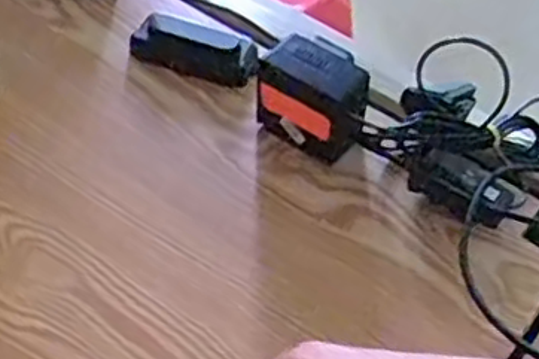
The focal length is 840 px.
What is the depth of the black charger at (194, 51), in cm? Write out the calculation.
Opposite edges: (132, 33), (257, 67)
True size: about 11.2 cm
Apparent size = sqrt((257 - 132)^2 + (67 - 33)^2) = 130 px
Depth = focal length * true size / apparent size = 840 * 11.2 / 130 = 72.4 cm
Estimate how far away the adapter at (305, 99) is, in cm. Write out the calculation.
Opposite edges: (317, 40), (317, 159)
True size: about 9.4 cm
Apparent size = 159 - 40 = 119 px
Depth = focal length * true size / apparent size = 840 * 9.4 / 119 = 66.4 cm
